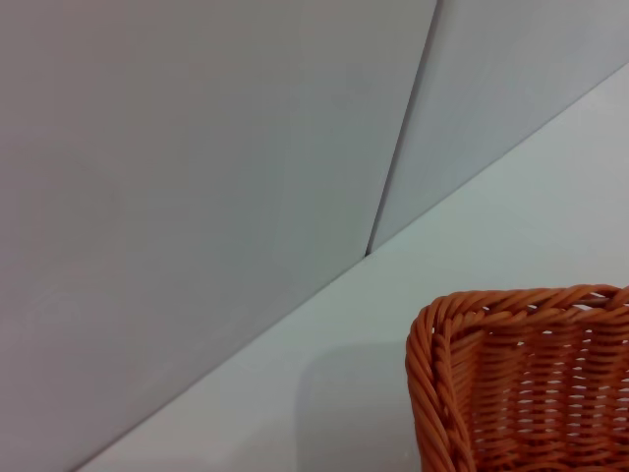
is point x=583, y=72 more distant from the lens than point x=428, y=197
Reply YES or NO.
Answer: YES
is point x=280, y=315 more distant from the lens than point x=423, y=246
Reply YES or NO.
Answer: NO
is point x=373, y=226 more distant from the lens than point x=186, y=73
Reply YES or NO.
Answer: YES
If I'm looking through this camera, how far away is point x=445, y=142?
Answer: The camera is 34.5 cm from point x=445, y=142.
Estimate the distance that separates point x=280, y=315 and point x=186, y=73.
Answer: Around 18.8 cm.
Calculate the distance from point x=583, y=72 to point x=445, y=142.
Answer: Roughly 18.7 cm in a straight line.
